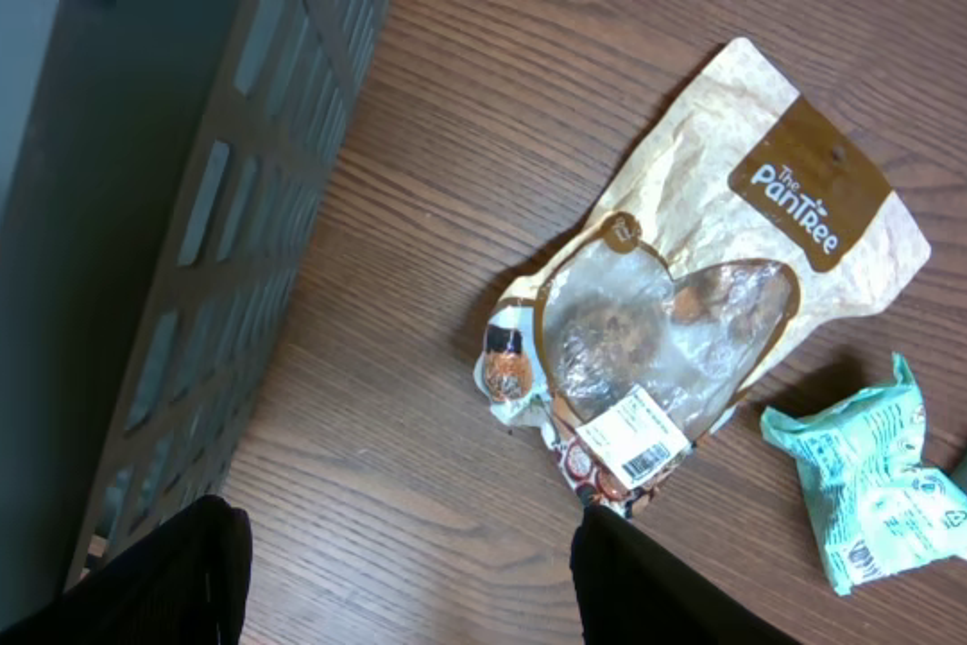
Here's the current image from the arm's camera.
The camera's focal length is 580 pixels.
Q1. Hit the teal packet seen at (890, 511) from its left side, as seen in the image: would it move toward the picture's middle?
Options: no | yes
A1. no

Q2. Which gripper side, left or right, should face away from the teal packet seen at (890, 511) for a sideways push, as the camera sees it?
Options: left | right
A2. left

